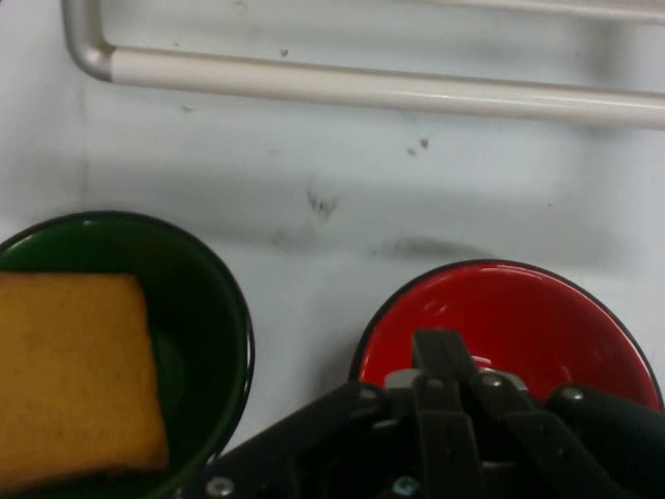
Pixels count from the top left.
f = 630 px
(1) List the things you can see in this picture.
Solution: There is a green bowl holding a brown bread-like slice, a red bowl, a black gripper, and pale rails over a scuffed white surface.
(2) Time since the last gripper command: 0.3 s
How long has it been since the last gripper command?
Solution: 0.3 s
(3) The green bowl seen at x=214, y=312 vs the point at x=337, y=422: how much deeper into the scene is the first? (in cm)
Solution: Around 21.7cm
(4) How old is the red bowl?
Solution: I can't tell the bowl's age from a photo.
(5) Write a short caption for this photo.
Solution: Gripper over a red bowl beside a green bowl
